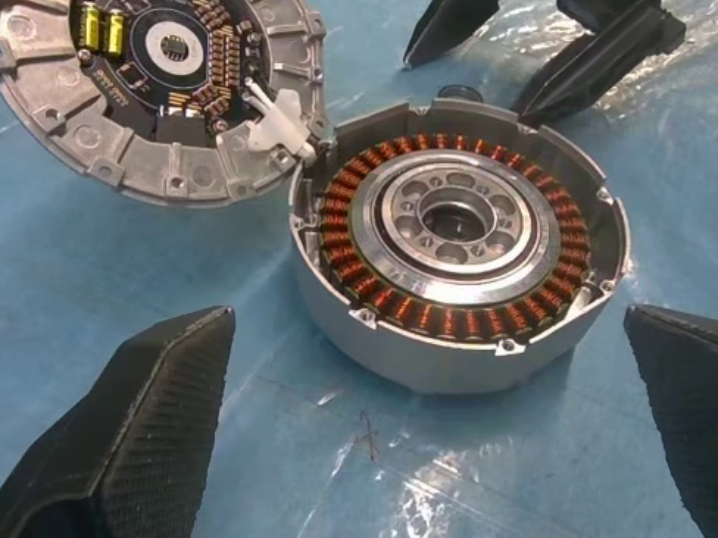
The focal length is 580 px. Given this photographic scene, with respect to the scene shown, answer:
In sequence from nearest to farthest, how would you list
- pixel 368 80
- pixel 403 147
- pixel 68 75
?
pixel 68 75 < pixel 403 147 < pixel 368 80

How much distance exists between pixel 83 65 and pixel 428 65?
0.154m

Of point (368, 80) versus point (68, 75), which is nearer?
point (68, 75)

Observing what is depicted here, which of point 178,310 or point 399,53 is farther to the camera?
point 399,53

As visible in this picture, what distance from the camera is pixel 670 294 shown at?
6.94 inches

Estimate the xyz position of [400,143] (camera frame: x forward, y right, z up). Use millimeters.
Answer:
(184, 13, 40)

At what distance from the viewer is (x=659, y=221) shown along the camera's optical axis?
0.195m

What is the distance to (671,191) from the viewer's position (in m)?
0.203

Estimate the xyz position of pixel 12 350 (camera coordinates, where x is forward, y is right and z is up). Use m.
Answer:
(0.163, -0.099, -0.023)

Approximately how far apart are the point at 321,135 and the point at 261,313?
56mm

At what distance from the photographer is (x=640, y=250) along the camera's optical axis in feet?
0.613

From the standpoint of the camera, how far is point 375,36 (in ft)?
0.879

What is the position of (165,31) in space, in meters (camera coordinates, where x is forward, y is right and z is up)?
(0.160, -0.054, 0.066)

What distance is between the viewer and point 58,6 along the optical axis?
0.140m

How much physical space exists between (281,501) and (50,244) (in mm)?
114

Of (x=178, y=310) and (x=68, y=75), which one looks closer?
(x=68, y=75)

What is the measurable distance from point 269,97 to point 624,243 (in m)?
0.108

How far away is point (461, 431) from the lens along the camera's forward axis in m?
0.150

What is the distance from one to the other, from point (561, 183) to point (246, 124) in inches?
3.81

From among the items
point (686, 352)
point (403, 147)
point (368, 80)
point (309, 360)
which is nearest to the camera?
point (686, 352)

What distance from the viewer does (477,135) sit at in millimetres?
188

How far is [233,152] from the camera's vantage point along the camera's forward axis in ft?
0.524
